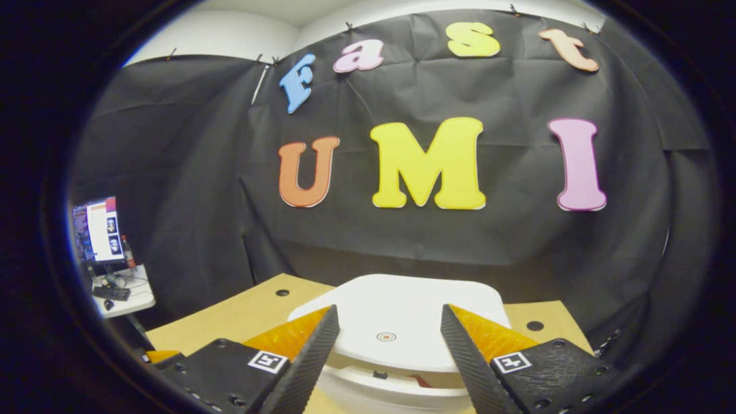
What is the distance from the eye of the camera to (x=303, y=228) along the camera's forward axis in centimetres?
86.1

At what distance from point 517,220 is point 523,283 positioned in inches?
9.07

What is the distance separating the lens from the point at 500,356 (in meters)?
0.056

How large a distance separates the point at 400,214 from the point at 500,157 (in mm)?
362

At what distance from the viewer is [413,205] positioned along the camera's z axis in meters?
0.646

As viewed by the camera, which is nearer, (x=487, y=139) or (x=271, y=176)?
(x=487, y=139)

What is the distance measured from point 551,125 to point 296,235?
3.371 ft

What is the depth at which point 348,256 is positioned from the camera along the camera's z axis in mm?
762

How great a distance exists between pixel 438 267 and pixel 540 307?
0.401 meters

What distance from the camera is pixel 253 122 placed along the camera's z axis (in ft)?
3.243

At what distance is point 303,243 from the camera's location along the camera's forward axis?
0.865 m

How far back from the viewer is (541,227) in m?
0.451

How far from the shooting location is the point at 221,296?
881mm

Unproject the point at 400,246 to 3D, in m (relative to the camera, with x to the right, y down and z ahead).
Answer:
(0.103, 0.140, 0.669)

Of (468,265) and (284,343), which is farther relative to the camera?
(468,265)

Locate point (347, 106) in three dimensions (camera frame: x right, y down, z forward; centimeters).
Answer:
(-8.9, -43.7, 74.7)

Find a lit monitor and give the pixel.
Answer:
(97, 229)

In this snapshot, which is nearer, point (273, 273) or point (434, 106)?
point (434, 106)

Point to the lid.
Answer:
(396, 306)
